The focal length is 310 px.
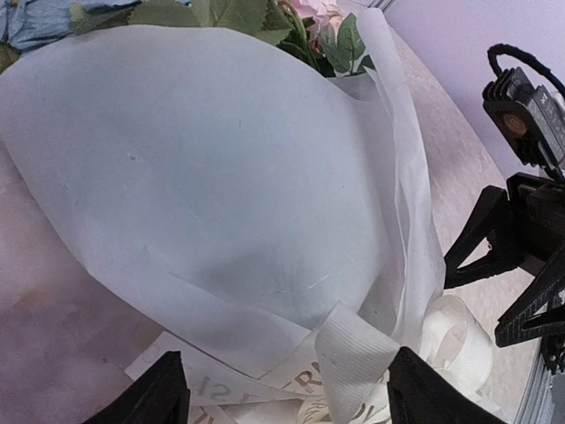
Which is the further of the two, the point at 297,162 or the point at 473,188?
the point at 473,188

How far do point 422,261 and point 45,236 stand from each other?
198 mm

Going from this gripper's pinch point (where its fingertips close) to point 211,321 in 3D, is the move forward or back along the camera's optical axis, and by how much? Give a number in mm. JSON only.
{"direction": "forward", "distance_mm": 29}

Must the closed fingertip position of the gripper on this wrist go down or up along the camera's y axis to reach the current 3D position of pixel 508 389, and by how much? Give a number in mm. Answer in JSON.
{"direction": "down", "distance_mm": 157}

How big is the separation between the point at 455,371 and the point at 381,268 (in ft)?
0.236

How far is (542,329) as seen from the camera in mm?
119

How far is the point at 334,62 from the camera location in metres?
0.257

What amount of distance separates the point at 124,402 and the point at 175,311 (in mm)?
58

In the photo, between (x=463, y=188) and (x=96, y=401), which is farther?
(x=463, y=188)

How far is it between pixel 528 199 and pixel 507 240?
3.4 cm

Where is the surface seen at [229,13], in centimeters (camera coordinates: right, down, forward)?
(-2.5, -9.3, 12.4)

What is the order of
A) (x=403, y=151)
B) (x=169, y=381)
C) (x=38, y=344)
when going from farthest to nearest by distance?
1. (x=403, y=151)
2. (x=38, y=344)
3. (x=169, y=381)

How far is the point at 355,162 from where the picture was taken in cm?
17.4

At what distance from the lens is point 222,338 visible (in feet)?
0.408

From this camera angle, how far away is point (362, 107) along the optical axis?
0.195 meters

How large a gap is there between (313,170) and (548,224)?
0.149m

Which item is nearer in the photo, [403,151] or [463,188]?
[403,151]

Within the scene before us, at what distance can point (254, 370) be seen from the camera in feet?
0.423

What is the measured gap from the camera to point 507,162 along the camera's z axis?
561mm

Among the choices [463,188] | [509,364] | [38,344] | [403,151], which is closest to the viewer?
[38,344]

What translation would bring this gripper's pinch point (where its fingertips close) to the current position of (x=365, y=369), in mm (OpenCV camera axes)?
(27, 3, 2)

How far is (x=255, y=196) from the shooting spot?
0.139m

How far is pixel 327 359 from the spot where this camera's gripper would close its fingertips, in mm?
16

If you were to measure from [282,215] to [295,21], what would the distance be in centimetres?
19.1

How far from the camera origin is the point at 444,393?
62mm

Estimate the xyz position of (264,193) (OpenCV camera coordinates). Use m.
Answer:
(-0.009, -0.009, 0.142)

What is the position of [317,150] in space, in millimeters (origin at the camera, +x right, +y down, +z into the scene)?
(18, -32, 159)
